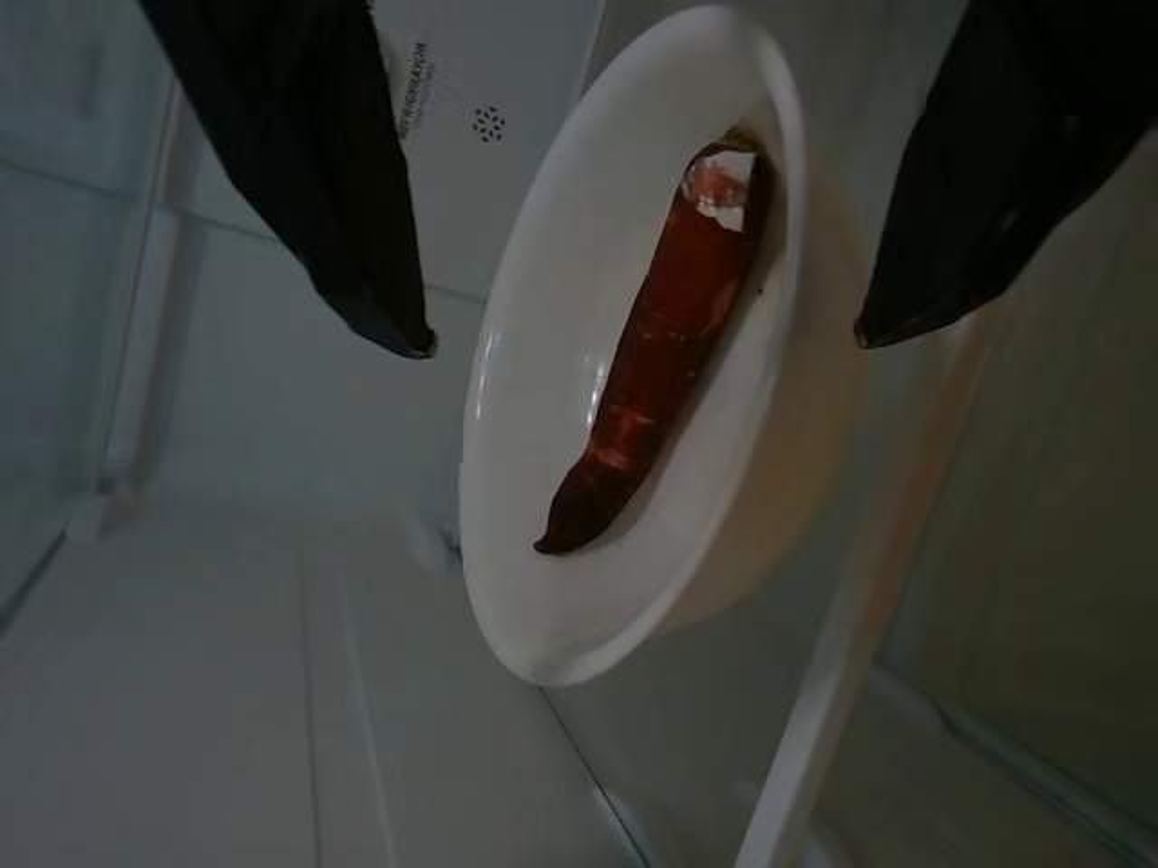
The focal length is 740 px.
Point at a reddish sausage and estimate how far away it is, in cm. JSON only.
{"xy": [654, 353], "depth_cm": 19.2}
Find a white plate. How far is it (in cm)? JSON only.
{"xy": [545, 597], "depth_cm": 20.7}
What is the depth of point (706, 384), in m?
0.193
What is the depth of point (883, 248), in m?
0.097
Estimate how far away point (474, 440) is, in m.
0.249
